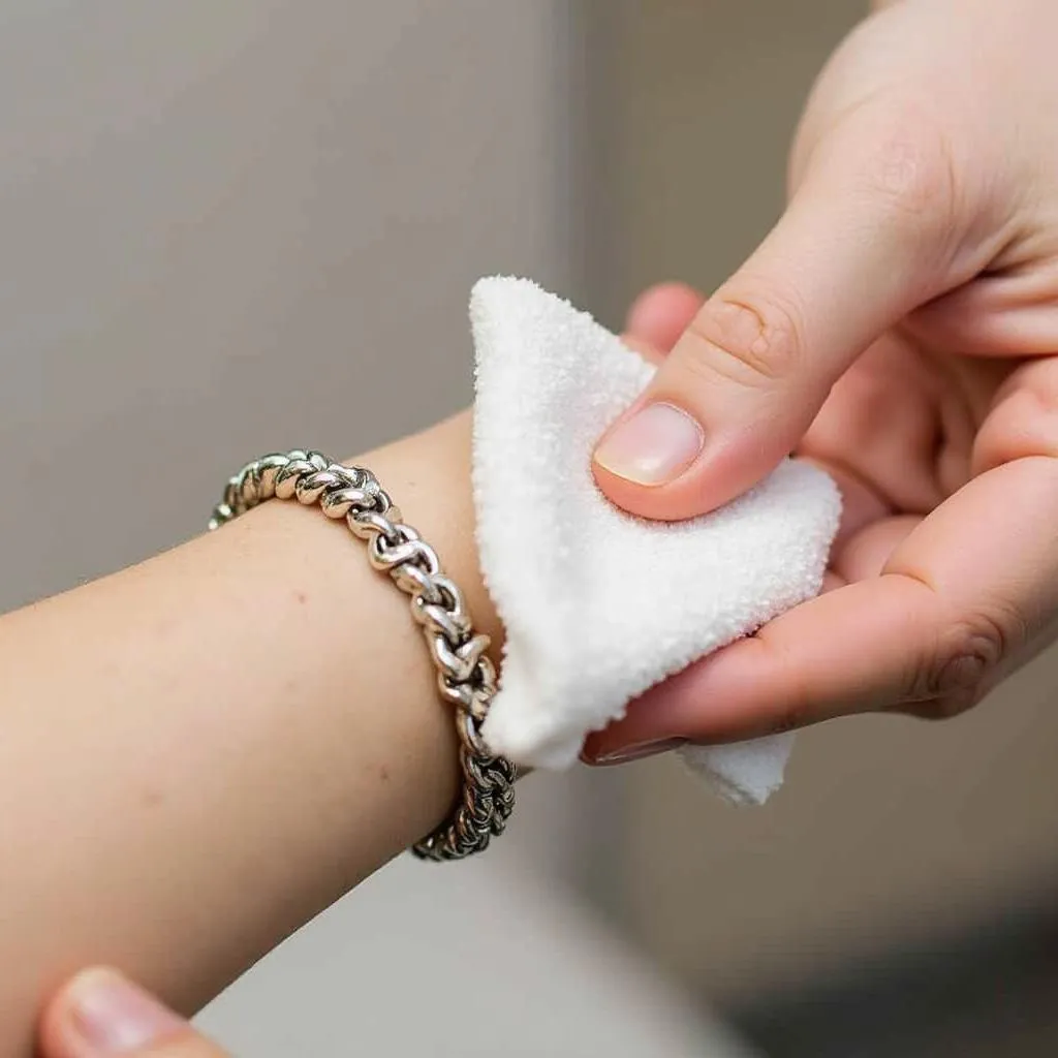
what's the real distance the white polishing cloth at (611, 558) to the silver bracelet at (426, 609)
I need it in millimeters.
=> 27
What is the distance between pixel (880, 139) and pixel (609, 625), measured point to point? I need it in millimeters.
=> 104
Find the distance between the silver bracelet at (426, 609) and the camera. I need it in millimeters.
=> 268
Please report the distance between the lens and the white polishing cloth. I need it in millimeters.
=> 268
How much greater is the camera distance to pixel (880, 139) than to pixel (197, 759)? I need it in millimeters.
=> 48
Checking: how far is pixel (197, 759) from pixel (152, 792)? I need it in millimeters.
=> 8
distance from camera to pixel (152, 792)? I need it in millimeters.
=> 255
